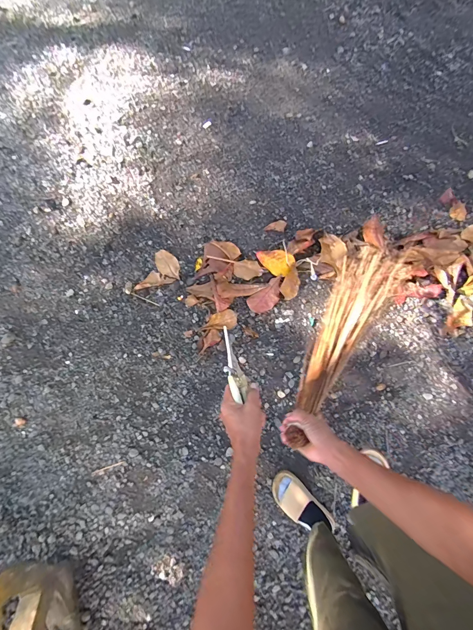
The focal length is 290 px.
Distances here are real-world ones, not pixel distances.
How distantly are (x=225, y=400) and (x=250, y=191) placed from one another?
1.114 meters

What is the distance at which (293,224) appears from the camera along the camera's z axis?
1.317 m

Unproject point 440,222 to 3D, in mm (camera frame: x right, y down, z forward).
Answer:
(902, -412, 1300)

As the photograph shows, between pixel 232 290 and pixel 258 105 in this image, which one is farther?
pixel 258 105

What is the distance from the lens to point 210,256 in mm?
1248

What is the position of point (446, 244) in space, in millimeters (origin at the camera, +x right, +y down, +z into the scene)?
(884, -297, 1233)

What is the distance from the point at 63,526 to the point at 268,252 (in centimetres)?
129.1

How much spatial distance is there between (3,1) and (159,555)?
2914 mm

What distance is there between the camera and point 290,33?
1646mm

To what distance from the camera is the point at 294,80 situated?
5.081 feet

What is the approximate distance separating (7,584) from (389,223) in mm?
1790

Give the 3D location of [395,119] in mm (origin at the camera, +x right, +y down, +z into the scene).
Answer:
(797, -977, 1470)

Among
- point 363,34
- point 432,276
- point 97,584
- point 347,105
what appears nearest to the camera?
point 97,584

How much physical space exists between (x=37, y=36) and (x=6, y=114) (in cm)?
54.4

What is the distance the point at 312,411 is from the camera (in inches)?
23.46

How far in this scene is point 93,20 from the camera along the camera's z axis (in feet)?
5.407

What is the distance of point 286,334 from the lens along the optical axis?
1.198 m

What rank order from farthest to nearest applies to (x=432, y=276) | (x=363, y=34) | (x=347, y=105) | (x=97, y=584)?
(x=363, y=34) → (x=347, y=105) → (x=432, y=276) → (x=97, y=584)

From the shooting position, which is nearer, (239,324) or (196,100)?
(239,324)

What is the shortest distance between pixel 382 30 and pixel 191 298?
1.846 metres

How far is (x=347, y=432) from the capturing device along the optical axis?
3.683ft

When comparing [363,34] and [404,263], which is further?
[363,34]

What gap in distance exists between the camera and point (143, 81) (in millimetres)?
1536
